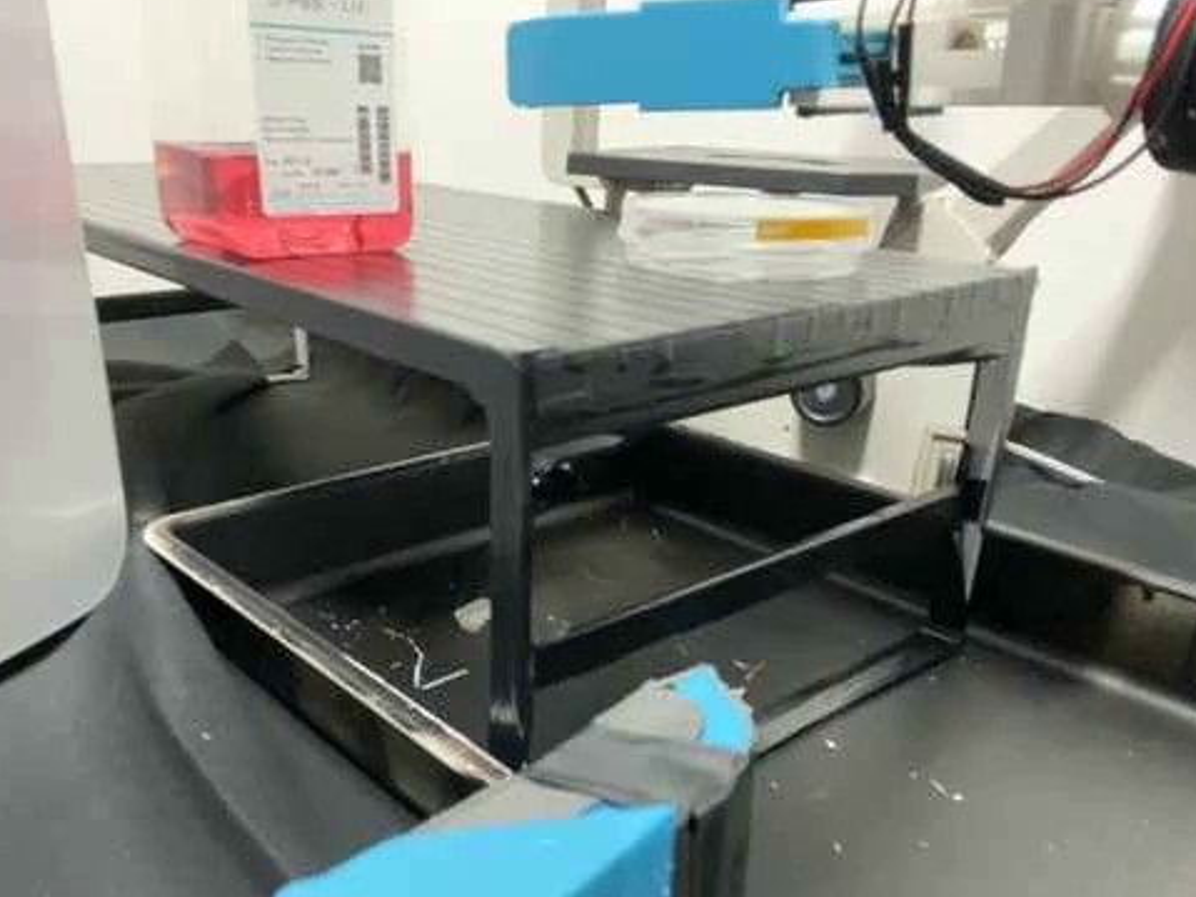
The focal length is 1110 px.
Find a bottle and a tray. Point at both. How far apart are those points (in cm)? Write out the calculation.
Bottle: at (283, 161), depth ≈ 36.0 cm
Tray: at (1037, 873), depth ≈ 33.0 cm
Gap across the image ≈ 31.7 cm
Depth gap = 36.0 − 33.0 = 3.0 cm
Total distance = √(gap across the image² + depth gap²) = √(31.7² + 3.0²) = 31.8 cm
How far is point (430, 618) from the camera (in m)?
0.463
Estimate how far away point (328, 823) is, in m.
0.333
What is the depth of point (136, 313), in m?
0.747
